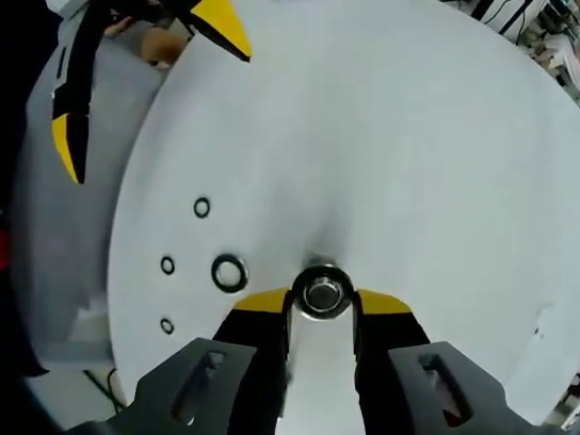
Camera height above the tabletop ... 0.18 meters
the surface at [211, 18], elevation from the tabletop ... 0.12 meters
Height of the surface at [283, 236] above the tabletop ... 0.00 meters
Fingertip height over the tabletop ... 0.05 meters
